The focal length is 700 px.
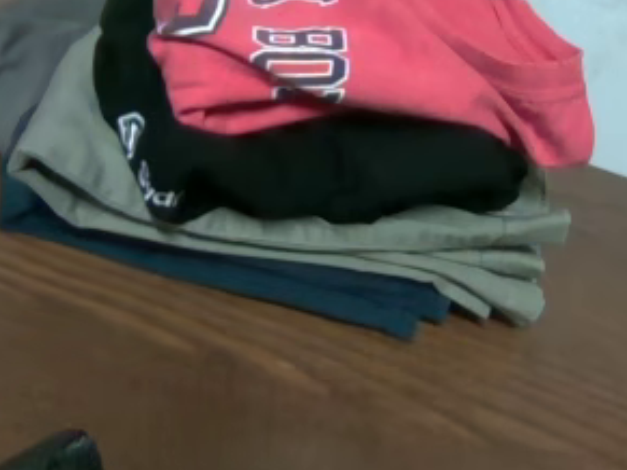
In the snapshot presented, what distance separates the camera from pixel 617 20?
510 millimetres

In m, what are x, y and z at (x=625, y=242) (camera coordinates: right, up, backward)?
(0.231, -0.006, -0.489)

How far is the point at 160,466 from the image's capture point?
0.914 ft

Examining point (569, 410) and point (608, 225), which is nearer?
point (569, 410)

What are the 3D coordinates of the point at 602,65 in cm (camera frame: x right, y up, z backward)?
(23.2, 13.7, -53.1)

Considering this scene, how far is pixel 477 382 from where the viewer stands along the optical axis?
1.126ft

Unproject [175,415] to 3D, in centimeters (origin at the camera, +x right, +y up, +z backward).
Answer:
(-5.4, -7.3, -29.9)

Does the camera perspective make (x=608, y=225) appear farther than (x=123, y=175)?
Yes

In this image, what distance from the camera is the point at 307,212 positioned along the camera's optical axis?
1.148ft

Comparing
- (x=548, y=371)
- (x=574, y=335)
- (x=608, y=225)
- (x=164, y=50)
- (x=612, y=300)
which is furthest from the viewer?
(x=608, y=225)

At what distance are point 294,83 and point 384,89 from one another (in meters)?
0.04

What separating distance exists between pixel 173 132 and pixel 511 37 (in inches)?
7.27

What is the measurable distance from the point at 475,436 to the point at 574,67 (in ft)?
0.65

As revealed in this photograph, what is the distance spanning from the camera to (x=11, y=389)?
0.974 ft

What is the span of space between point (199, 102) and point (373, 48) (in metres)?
0.09

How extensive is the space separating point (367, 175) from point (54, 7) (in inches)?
10.79

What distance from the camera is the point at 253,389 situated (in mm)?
316

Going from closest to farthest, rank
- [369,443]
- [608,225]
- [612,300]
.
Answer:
[369,443] < [612,300] < [608,225]

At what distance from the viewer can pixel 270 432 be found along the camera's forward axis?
29.9 centimetres

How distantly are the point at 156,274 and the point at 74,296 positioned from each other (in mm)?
39

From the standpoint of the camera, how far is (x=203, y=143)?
332mm

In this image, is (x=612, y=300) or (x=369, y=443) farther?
(x=612, y=300)

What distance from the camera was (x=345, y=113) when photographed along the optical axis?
34.8 cm
